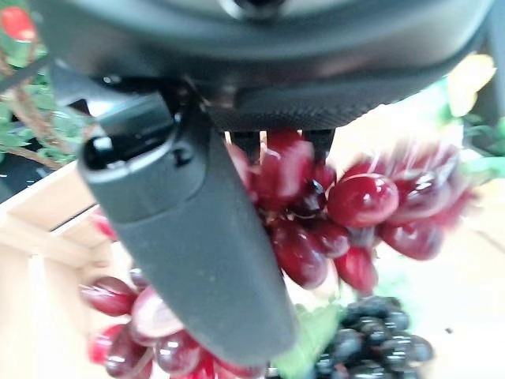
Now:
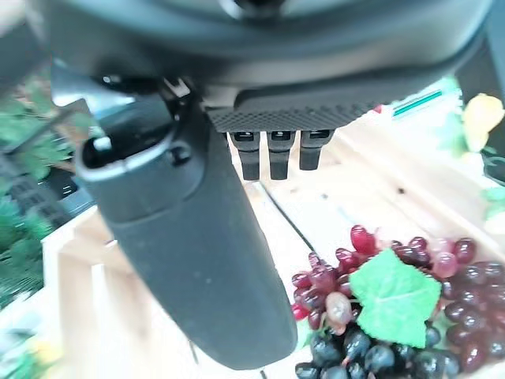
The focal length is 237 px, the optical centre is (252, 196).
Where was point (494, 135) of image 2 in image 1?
[482, 96]
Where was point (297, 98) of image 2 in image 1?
on the gripper
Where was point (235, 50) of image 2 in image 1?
on the gripper
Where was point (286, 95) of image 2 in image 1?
on the gripper
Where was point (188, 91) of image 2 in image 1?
on the gripper
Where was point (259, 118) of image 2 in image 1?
on the gripper
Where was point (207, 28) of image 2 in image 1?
on the gripper
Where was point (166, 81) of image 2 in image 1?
on the gripper
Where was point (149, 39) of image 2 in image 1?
on the gripper
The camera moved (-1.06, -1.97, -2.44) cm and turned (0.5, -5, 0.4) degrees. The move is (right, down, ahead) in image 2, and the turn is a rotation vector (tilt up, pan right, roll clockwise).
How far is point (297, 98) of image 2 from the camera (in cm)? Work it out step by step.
Match in image 1: it moves with the camera, so can't triangulate
Depth by eye ~ 5.8 cm
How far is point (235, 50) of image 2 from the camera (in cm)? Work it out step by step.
Match in image 1: it moves with the camera, so can't triangulate
Depth by eye ~ 4.5 cm
